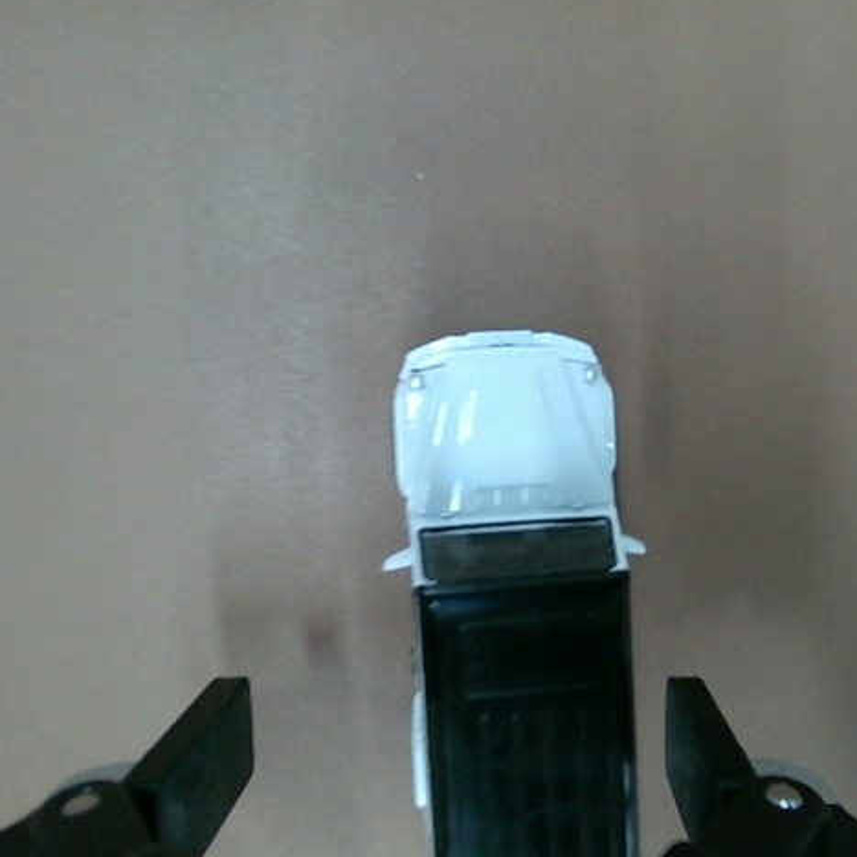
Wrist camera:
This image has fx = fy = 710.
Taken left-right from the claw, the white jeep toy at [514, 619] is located 12 millimetres to the right.
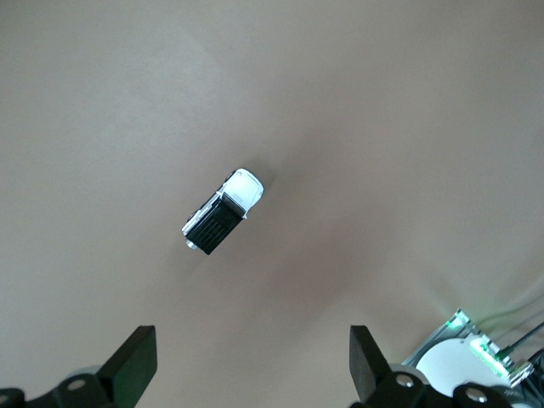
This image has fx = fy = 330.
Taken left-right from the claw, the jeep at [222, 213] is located 61 millimetres to the left.
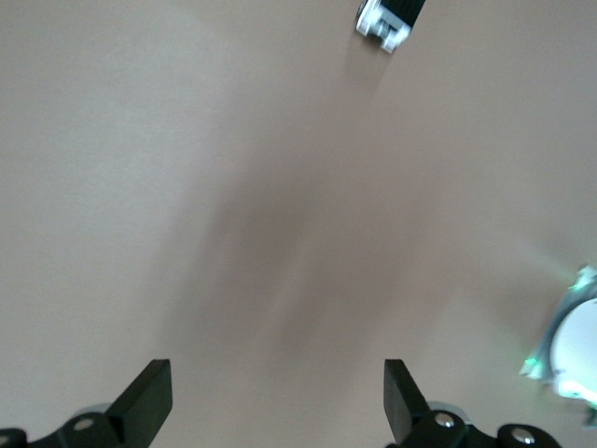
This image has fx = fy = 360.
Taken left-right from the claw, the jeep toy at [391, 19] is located 104 millimetres to the right.
